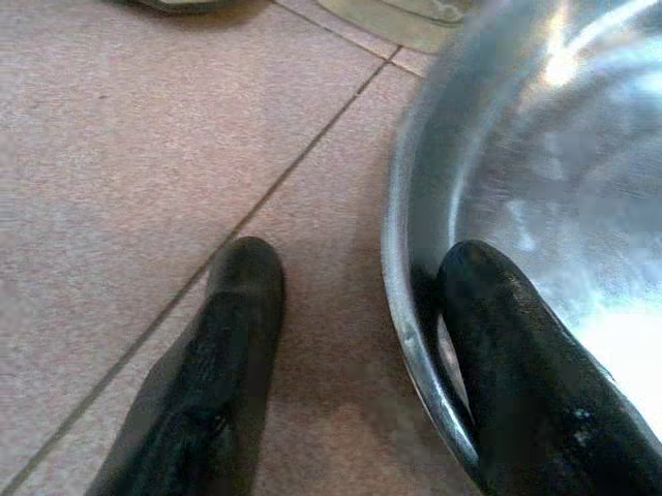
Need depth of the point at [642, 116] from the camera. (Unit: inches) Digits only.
4.9

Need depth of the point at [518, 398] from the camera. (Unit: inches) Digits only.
2.4

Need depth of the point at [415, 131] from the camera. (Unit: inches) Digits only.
4.2

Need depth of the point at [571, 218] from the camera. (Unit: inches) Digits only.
4.4

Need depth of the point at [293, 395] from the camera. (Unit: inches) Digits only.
3.7

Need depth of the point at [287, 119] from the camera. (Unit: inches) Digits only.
5.5

